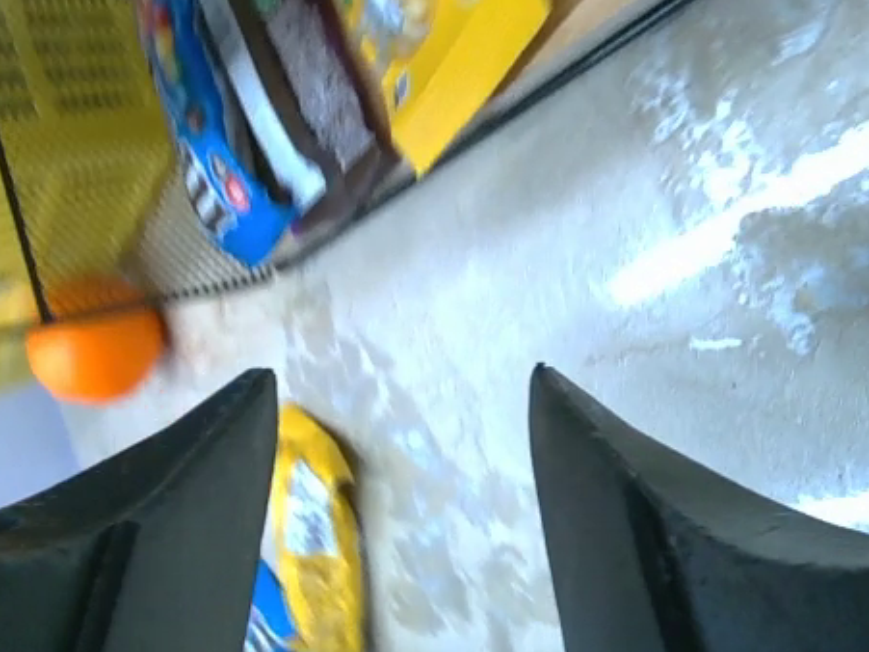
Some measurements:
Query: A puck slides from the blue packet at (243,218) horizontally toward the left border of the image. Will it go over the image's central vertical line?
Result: no
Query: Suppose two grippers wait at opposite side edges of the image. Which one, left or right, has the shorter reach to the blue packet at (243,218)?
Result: left
